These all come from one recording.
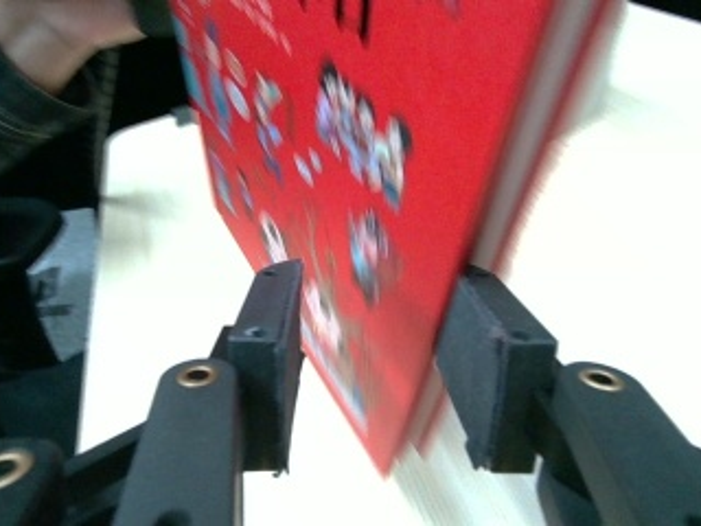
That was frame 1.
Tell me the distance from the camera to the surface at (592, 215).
Around 30.9 cm.
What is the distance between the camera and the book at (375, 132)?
That's 12.1 cm.
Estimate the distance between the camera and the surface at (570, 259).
The depth is 28.5 cm.
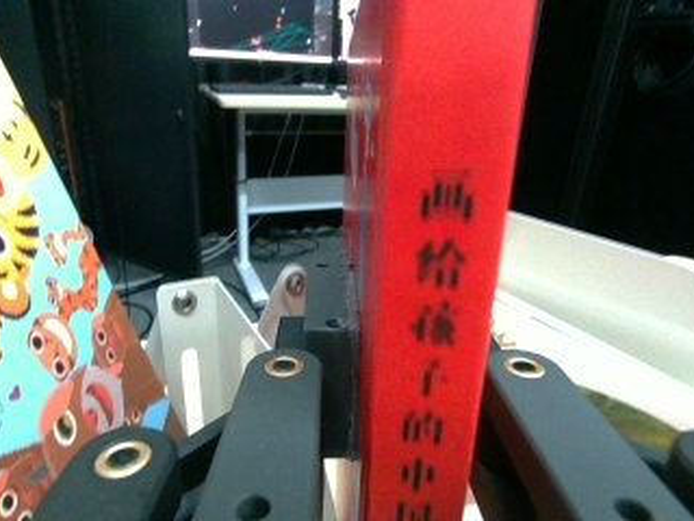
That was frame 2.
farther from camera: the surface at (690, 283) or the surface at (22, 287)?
That would be the surface at (690, 283).
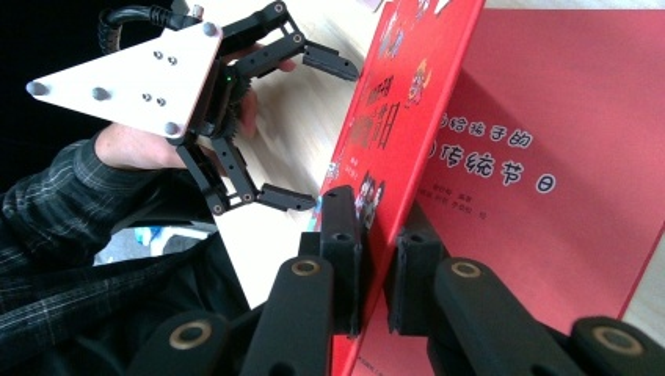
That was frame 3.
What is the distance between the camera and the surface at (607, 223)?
Around 14.9 cm.
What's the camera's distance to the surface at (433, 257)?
Close to 7.3 cm.
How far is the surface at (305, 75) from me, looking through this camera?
Roughly 28.1 cm.
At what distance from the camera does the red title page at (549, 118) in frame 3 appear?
Depth: 16.4 cm.
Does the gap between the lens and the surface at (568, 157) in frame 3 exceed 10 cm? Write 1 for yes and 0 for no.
1
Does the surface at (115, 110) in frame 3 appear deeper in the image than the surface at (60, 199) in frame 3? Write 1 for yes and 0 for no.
0
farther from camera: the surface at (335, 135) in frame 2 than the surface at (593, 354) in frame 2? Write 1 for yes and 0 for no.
1
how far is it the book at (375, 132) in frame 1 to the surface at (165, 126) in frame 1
It's about 44.7 cm.
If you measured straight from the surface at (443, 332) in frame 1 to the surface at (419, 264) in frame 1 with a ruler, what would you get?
~2.6 cm
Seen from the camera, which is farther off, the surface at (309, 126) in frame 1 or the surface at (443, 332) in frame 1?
I'd go with the surface at (309, 126) in frame 1.
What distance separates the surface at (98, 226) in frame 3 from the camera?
35.9 cm or so.
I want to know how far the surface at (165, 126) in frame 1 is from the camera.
It's roughly 50.1 cm from the lens.
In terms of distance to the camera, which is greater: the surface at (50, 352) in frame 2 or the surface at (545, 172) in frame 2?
Farther: the surface at (545, 172) in frame 2
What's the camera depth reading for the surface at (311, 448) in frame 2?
About 5.6 cm.
